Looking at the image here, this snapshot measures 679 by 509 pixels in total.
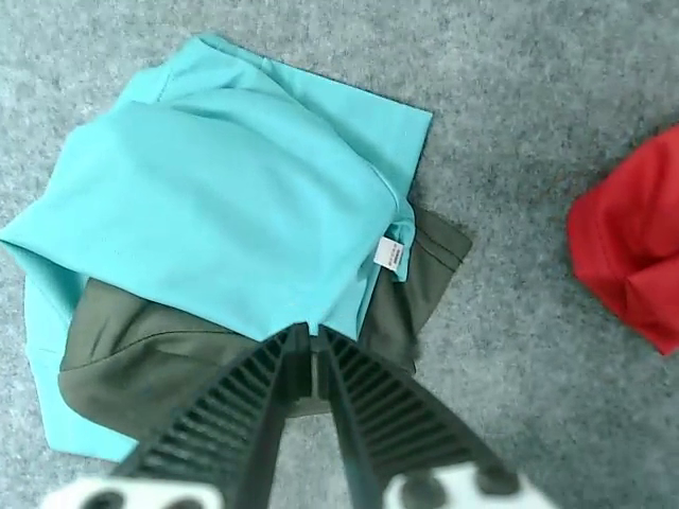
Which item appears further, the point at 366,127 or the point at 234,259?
the point at 366,127

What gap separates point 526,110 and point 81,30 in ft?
0.782

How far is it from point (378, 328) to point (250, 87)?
13.4 cm

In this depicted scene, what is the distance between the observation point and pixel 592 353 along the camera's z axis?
0.772 feet

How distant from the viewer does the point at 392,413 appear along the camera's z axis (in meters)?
0.094

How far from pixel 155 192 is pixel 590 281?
0.196 metres

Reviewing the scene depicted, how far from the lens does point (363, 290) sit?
21.0 cm

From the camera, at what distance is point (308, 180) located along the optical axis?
212 millimetres

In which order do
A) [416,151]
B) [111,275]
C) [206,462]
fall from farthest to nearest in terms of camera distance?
[416,151]
[111,275]
[206,462]

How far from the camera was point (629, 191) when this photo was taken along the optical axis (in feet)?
0.707

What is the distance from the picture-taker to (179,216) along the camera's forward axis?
7.53 inches

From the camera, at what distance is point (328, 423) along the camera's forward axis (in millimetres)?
248

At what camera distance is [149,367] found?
0.655 feet

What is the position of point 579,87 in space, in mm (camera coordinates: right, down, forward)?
(116, -81, 232)

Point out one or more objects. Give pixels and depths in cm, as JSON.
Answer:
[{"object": "dark olive shirt", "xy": [159, 351], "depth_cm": 19.9}, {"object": "teal shirt", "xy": [222, 203], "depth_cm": 19.7}]

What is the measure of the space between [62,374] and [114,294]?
4.0 centimetres

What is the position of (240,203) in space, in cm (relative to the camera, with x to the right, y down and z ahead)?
(-4.1, -2.2, 20.0)

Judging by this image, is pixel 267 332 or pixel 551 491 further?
pixel 551 491
